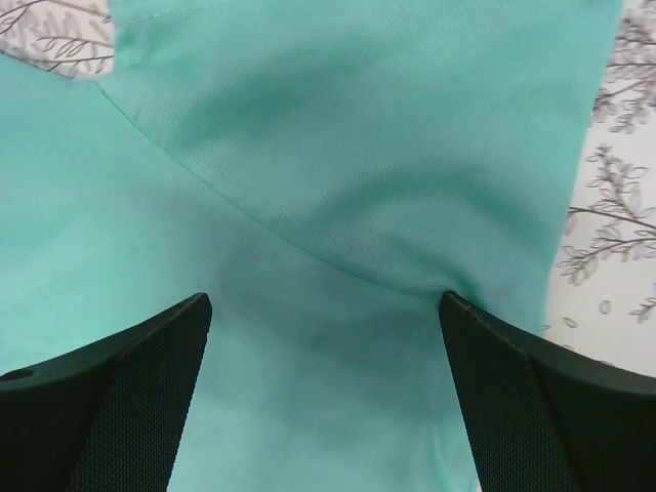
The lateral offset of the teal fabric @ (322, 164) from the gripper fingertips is 1 mm to the left.
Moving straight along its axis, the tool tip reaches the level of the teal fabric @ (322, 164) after 36 mm.
